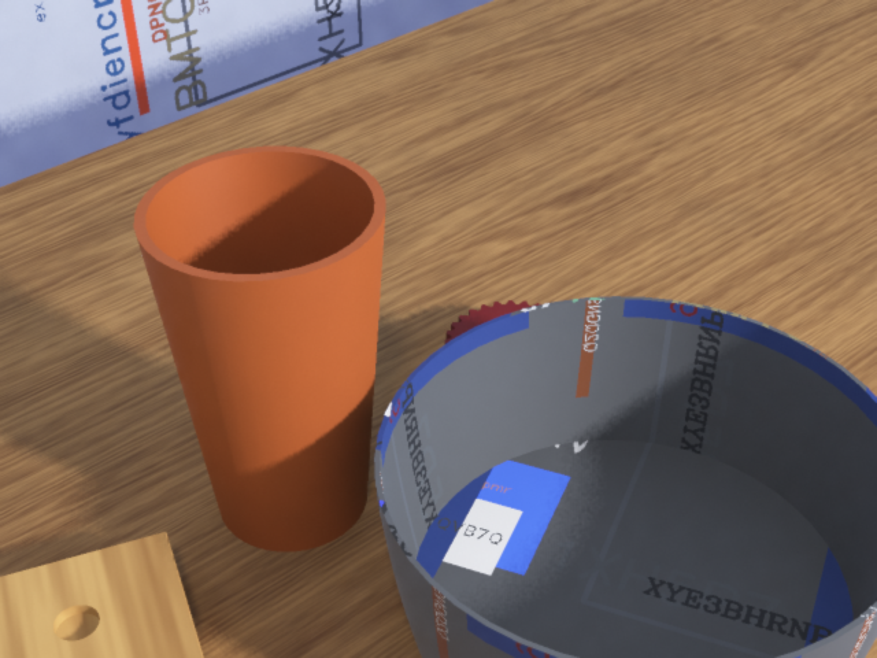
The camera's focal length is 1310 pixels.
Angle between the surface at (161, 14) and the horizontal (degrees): 90
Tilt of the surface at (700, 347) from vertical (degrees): 6
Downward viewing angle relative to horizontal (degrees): 38
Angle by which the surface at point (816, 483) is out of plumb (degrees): 10
